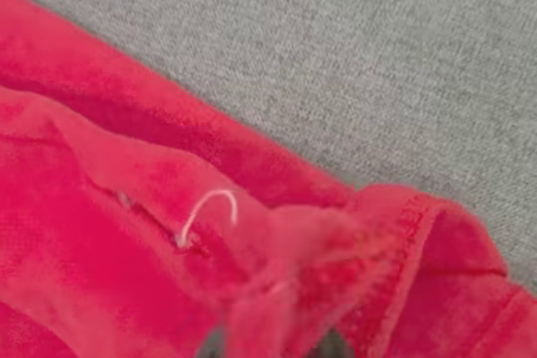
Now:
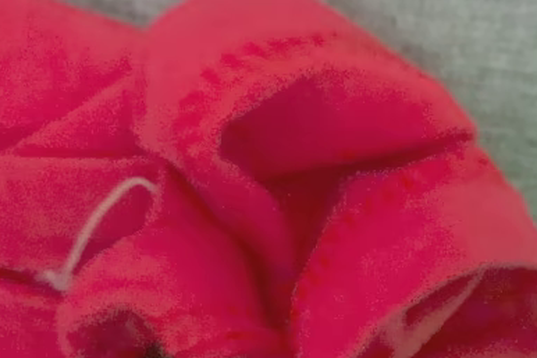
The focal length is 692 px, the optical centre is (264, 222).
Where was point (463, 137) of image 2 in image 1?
[507, 267]
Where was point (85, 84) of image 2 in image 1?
[321, 198]
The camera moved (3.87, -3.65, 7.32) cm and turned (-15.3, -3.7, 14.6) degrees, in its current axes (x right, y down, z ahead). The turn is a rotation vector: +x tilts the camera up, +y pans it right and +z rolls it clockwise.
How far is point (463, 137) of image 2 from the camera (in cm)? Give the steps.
In image 1: (507, 267)
Lens distortion: small
Corrected for the turn = (507, 267) rotated by (15.3, 3.7, -14.6) degrees = (546, 8)
Parallax in y = 8 - 137 = -129 px
Pixels from centre = 8 - 222 = -214 px
Depth = (focal length * move down - pixels from centre * move ahead) / parallax = (692 * (-3.65) - (-214) * 7.32) / (-129) = (-2525.8 - (-1566.48)) / (-129) = -959.32 / (-129) = 7.4 cm
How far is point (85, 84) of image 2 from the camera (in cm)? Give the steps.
In image 1: (321, 198)
Lens distortion: small
Corrected for the turn = (321, 198) rotated by (15.3, 3.7, -14.6) degrees = (337, -13)
Parallax in x = 337 - 85 = 252 px
Pixels from centre = 337 - 264 = 73 px
Depth = (focal length * move right - pixels from centre * move ahead) / parallax = (692 * 3.87 - 73 * 7.32) / 252 = (2678.04 - 534.36) / 252 = 2143.68 / 252 = 8.5 cm
